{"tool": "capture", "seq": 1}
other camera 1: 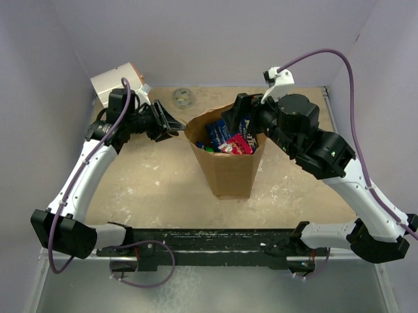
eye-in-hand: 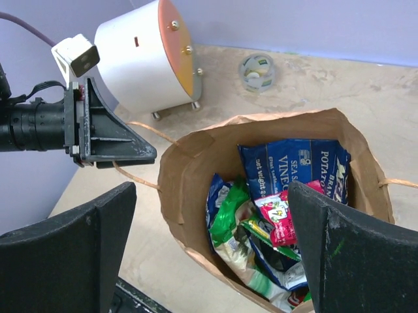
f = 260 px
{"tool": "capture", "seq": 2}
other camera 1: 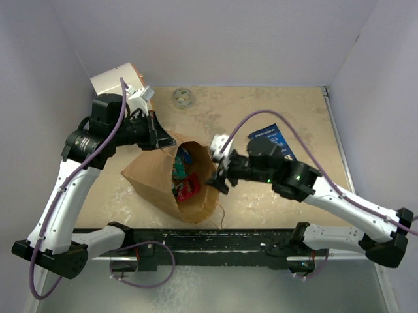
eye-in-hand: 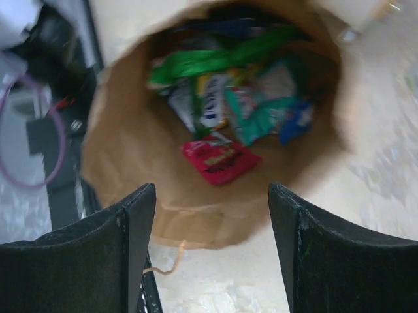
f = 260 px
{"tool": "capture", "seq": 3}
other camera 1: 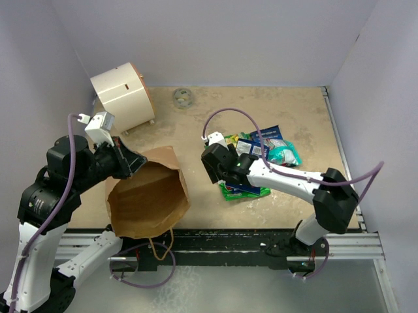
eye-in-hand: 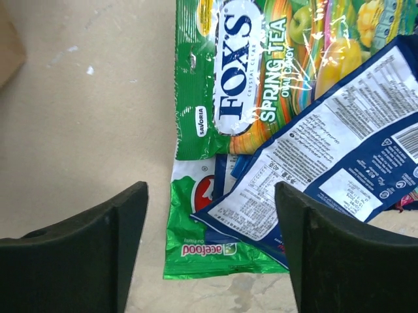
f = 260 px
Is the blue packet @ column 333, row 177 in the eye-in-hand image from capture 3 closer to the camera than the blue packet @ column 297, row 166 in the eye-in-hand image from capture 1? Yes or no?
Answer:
Yes.
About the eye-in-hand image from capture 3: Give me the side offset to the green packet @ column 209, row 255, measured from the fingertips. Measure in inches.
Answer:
Left: 0.1 in.
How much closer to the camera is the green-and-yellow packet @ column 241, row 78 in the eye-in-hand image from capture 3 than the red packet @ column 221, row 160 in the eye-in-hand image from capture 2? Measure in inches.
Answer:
8.0 in.
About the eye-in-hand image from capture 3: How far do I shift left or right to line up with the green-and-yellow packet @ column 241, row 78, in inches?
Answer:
Right: 0.8 in.
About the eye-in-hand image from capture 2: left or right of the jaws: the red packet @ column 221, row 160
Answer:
Right.
